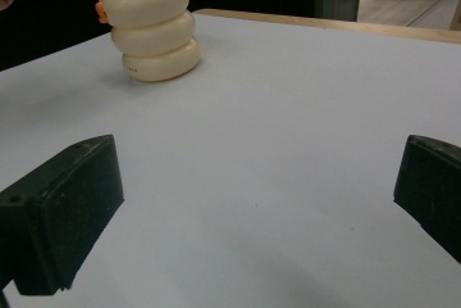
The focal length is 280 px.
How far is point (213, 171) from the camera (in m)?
0.21
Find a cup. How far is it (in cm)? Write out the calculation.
Position in the image: (155, 42)
Endpoints: (113, 40), (195, 40)
Apparent span = 195 - 113 = 82 px
Physical span ≈ 9.5 cm
Distance = focal length · physical span / apparent span = 280 · 9.5 / 82 = 32.4 cm
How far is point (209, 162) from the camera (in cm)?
21.9
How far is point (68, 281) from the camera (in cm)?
6.4
